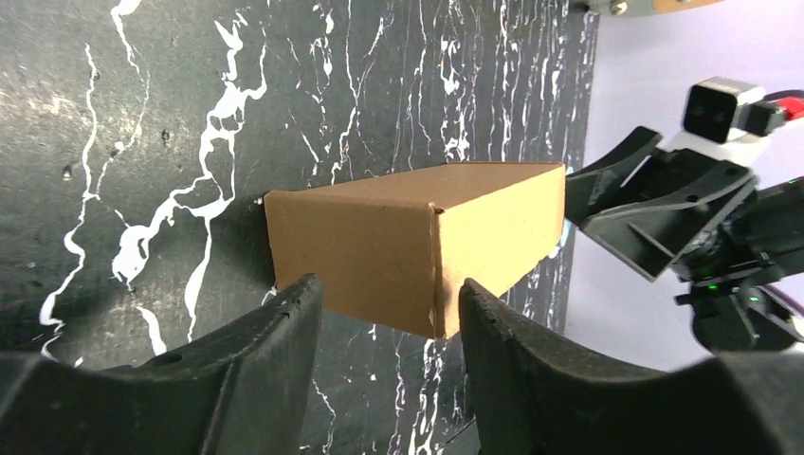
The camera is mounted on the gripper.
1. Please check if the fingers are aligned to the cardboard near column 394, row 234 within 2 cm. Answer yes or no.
yes
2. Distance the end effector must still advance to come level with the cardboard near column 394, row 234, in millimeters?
14 mm
